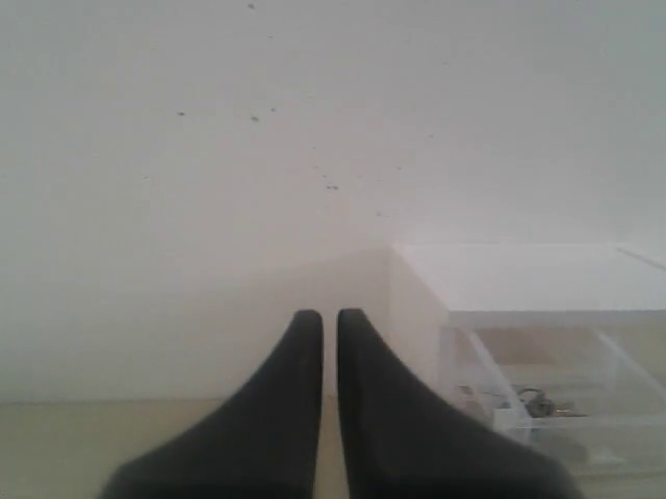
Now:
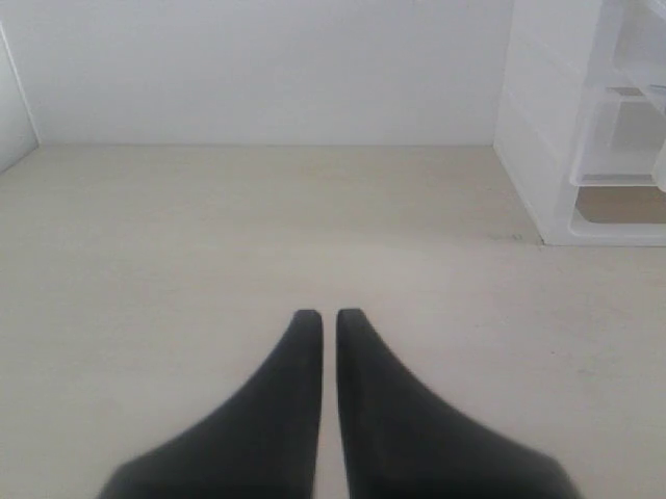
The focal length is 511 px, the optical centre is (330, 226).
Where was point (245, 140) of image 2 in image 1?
[165, 397]
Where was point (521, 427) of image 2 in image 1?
out of view
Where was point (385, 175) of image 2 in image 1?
hidden
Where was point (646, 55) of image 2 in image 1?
[473, 363]
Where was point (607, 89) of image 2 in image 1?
[451, 385]
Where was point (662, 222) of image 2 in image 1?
hidden
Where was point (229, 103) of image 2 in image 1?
[153, 365]
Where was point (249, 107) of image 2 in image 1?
[171, 368]
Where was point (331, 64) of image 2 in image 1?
[246, 332]
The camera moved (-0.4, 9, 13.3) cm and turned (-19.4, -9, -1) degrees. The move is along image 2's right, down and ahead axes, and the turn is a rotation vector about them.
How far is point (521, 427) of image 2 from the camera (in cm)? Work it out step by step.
Same point in image 1: out of view, so can't triangulate
Estimated depth ≈ 30.4 cm
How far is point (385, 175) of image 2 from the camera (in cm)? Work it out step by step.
Same point in image 1: hidden, so can't triangulate
Estimated depth ≈ 59.3 cm
